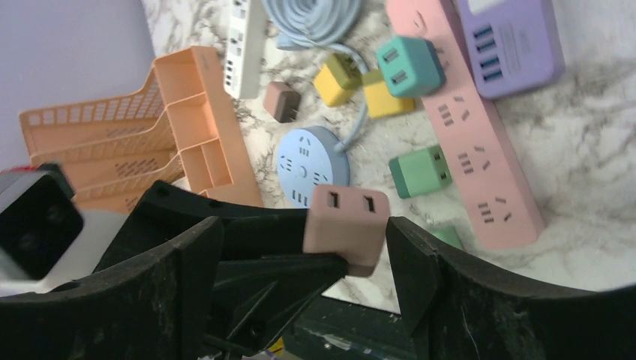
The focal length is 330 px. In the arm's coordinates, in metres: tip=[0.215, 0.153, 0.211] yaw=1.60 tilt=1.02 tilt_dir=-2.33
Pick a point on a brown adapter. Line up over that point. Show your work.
Brown adapter: at (281, 101)
Spot straight below the gripper: (321, 217)
Gap right in the image: about -0.241 m
Gap up in the image: about 0.058 m
Image right, in the arm's axes = (cos(yaw), sin(yaw)) = (cos(1.60), sin(1.60)) = (-0.029, 1.000)
Image up, in the arm's axes = (-sin(yaw), cos(yaw)) = (-1.000, -0.029)
Move = gap right * image right + gap up * image up = -0.241 * (-0.029, 1.000) + 0.058 * (-1.000, -0.029) = (-0.051, -0.243) m
Target = tip + move = (0.215, 0.153) + (-0.051, -0.243) = (0.164, -0.090) m
Distance to move = sqrt((-0.051)^2 + (-0.243)^2) = 0.248 m
Lined up already (within 0.02 m)? 0.248 >= 0.02, so no
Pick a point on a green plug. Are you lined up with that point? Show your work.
Green plug: at (420, 172)
Spot straight below the gripper: (321, 217)
Gap right in the image: about -0.042 m, ignoring height (the point only appears right of the landing spot because of the viewpoint)
Gap up in the image: about -0.006 m, ignoring height (the point only appears above the landing spot because of the viewpoint)
Image right, in the arm's axes = (cos(yaw), sin(yaw)) = (cos(1.60), sin(1.60)) = (-0.029, 1.000)
Image up, in the arm's axes = (-sin(yaw), cos(yaw)) = (-1.000, -0.029)
Move = gap right * image right + gap up * image up = -0.042 * (-0.029, 1.000) + (-0.006) * (-1.000, -0.029) = (0.007, -0.042) m
Target = tip + move = (0.215, 0.153) + (0.007, -0.042) = (0.222, 0.111) m
Distance to move = sqrt(0.007^2 + (-0.042)^2) = 0.043 m
Lined up (within 0.02 m)? 0.043 >= 0.02, so no
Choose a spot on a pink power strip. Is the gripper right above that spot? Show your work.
Pink power strip: at (487, 172)
Spot straight below the gripper: (321, 217)
Gap right in the image: about 0.015 m
Gap up in the image: about 0.003 m
Image right, in the arm's axes = (cos(yaw), sin(yaw)) = (cos(1.60), sin(1.60)) = (-0.029, 1.000)
Image up, in the arm's axes = (-sin(yaw), cos(yaw)) = (-1.000, -0.029)
Move = gap right * image right + gap up * image up = 0.015 * (-0.029, 1.000) + 0.003 * (-1.000, -0.029) = (-0.003, 0.015) m
Target = tip + move = (0.215, 0.153) + (-0.003, 0.015) = (0.212, 0.168) m
Distance to move = sqrt((-0.003)^2 + 0.015^2) = 0.015 m
Lined up (within 0.02 m)? 0.015 < 0.02, so yes
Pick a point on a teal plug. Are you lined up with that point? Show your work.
Teal plug: at (409, 63)
Spot straight below the gripper: (321, 217)
Gap right in the image: about -0.027 m, ignoring height (the point only appears right of the landing spot because of the viewpoint)
Gap up in the image: about 0.082 m
Image right, in the arm's axes = (cos(yaw), sin(yaw)) = (cos(1.60), sin(1.60)) = (-0.029, 1.000)
Image up, in the arm's axes = (-sin(yaw), cos(yaw)) = (-1.000, -0.029)
Move = gap right * image right + gap up * image up = -0.027 * (-0.029, 1.000) + 0.082 * (-1.000, -0.029) = (-0.081, -0.029) m
Target = tip + move = (0.215, 0.153) + (-0.081, -0.029) = (0.134, 0.124) m
Distance to move = sqrt((-0.081)^2 + (-0.029)^2) = 0.086 m
Lined up (within 0.02 m)? 0.086 >= 0.02, so no
